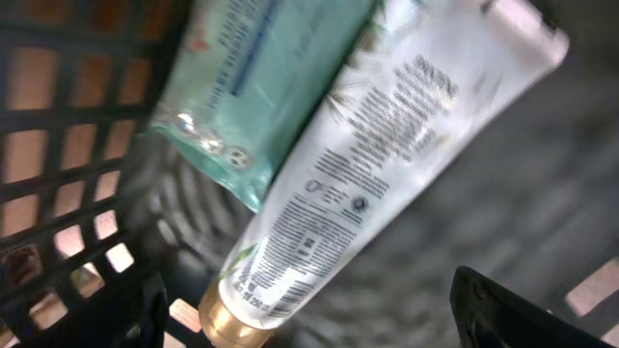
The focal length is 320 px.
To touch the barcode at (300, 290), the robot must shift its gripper 0.5 cm left, 4.7 cm down and 4.3 cm forward.
